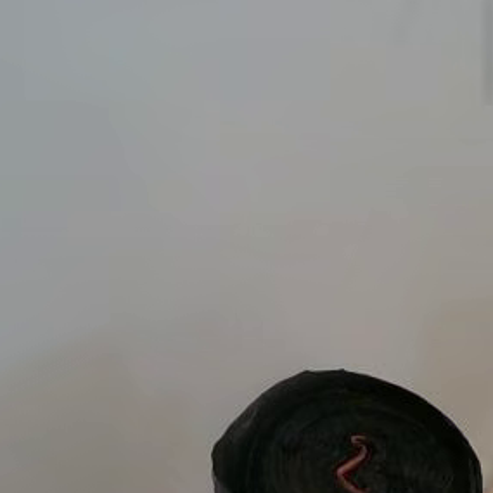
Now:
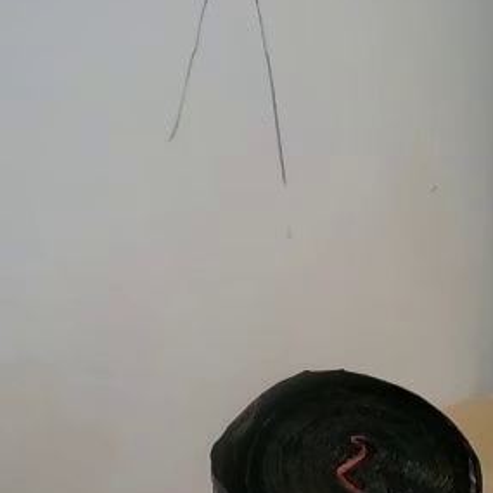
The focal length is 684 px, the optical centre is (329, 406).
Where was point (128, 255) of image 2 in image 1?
[339, 165]
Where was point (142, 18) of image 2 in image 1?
out of view
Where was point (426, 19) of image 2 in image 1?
out of view
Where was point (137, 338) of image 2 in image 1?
[340, 240]
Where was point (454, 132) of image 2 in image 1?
out of view
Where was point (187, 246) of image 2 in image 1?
[389, 161]
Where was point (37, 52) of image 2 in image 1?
out of view
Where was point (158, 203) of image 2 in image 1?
[367, 119]
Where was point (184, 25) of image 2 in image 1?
out of view
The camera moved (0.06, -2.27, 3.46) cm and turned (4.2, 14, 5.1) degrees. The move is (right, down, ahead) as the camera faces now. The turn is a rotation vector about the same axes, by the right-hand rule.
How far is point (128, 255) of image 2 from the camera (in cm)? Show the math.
In image 1: (339, 165)
Lens distortion: small
With the camera's turn undone = (339, 165) rotated by (-4.2, -14, -5.1) degrees = (151, 221)
Shift in y = 221 - 255 = -34 px
Pixels from centre = 221 - 406 = -185 px
Depth = (focal length * move down - pixels from centre * move ahead) / shift = (684 * (-2.27) - (-185) * 3.46) / (-34) = (-1552.68 - (-640.1)) / (-34) = -912.58 / (-34) = 26.8 cm
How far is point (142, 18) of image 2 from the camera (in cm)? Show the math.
In image 1: out of view, so can't triangulate
Depth by eye ~ 26.3 cm
